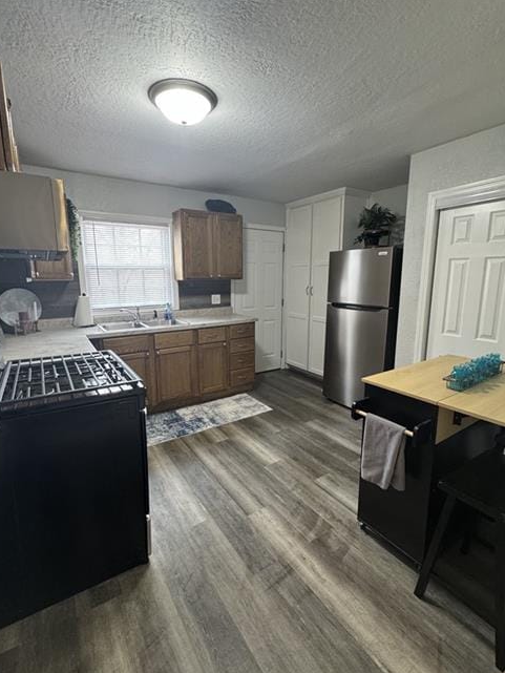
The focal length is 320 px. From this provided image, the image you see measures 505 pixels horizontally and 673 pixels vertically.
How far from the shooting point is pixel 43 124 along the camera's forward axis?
7.16 ft

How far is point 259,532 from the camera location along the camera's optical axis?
1.87m

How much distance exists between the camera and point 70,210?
9.45 feet

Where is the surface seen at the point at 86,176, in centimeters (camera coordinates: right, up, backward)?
(-172, 166, -325)

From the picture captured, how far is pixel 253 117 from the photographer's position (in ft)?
6.84

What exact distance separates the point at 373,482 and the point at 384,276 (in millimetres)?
2042

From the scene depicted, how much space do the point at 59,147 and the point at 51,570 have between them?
2923mm

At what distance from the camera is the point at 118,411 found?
147 cm

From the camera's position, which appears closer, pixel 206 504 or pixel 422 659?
pixel 422 659

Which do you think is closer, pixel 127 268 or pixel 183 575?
pixel 183 575

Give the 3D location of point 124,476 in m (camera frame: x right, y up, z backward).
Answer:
(-0.61, -0.67, -1.53)

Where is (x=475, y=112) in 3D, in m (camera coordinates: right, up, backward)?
(1.43, 1.44, -1.98)

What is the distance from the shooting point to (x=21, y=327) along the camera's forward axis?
9.55 feet

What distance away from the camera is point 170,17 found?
127 cm

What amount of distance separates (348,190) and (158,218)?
89.7 inches

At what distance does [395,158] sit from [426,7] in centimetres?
170

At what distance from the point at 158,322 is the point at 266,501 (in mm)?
2315

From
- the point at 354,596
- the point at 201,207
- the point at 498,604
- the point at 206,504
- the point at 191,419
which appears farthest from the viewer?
the point at 201,207

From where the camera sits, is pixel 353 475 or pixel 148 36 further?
pixel 353 475

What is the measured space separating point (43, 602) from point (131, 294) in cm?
288

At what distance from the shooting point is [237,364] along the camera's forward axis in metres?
3.90

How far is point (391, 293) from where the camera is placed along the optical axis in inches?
118

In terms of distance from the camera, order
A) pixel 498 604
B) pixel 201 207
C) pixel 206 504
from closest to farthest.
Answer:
pixel 498 604, pixel 206 504, pixel 201 207
